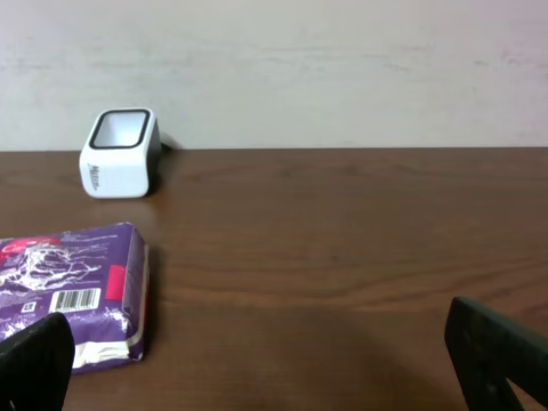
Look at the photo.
Q: Please tell me the depth of the purple pack as seen from the camera. Roughly is fine.
A: 28 cm
